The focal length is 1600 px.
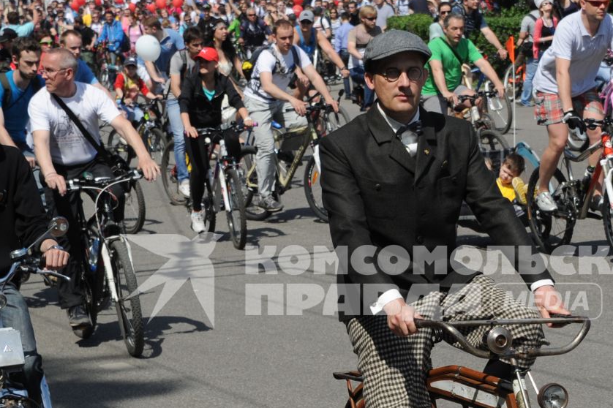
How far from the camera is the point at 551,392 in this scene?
427 cm

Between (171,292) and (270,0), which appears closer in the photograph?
(171,292)

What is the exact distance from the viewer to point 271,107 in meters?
15.1

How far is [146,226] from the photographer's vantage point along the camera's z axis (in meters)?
15.2

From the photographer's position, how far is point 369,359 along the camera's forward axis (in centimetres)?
477

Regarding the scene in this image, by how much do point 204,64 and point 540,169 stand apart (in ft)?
11.1

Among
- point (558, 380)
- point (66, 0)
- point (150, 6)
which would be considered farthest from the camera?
point (66, 0)

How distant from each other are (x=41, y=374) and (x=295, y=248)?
24.5ft

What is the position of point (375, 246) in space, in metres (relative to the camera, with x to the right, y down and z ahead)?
(0.21, 0.13, 4.89)

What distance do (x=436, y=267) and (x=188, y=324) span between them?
18.6ft

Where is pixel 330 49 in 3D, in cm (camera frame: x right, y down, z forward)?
(31, -199, 2073)

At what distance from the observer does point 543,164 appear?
11.8m

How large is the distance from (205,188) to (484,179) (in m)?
9.05

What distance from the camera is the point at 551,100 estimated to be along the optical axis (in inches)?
464

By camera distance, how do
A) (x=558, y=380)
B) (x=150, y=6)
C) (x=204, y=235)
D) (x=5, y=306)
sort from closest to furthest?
(x=5, y=306) → (x=558, y=380) → (x=204, y=235) → (x=150, y=6)

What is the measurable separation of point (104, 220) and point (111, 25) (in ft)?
77.5

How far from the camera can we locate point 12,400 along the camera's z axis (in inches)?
214

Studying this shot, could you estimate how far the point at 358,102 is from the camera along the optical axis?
2647 centimetres

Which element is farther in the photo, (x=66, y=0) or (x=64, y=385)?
(x=66, y=0)

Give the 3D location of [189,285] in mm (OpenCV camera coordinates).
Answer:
(-858, 598, 11786)

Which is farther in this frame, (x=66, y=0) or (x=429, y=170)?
(x=66, y=0)

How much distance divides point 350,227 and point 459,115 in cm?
968

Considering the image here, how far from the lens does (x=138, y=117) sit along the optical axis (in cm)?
1956
